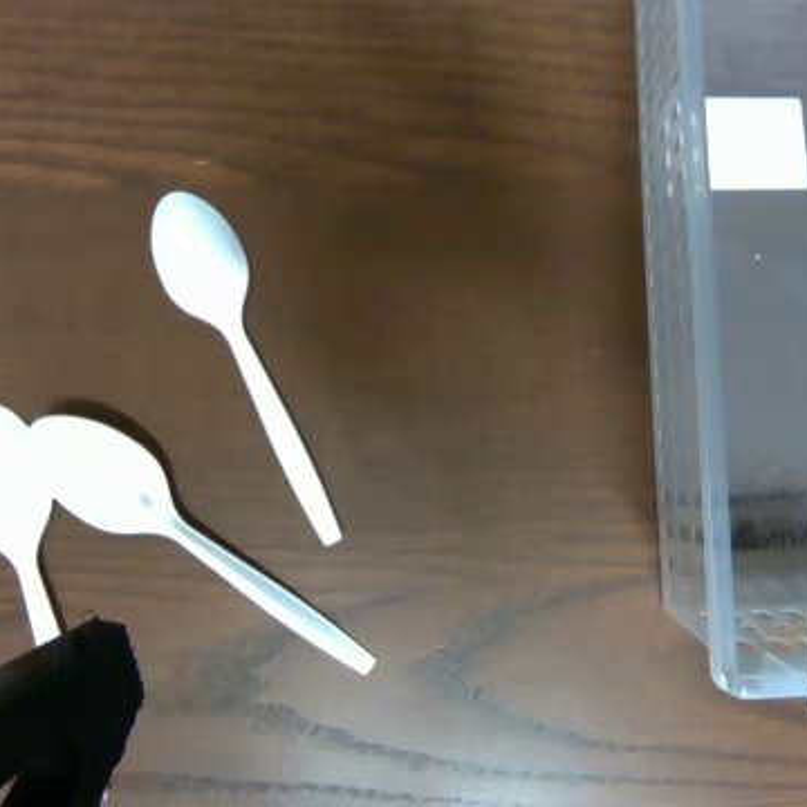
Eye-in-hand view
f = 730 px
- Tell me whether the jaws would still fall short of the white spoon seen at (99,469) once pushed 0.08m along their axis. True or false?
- true
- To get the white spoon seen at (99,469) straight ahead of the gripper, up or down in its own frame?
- down
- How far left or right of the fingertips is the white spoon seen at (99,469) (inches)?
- left by 6.0in
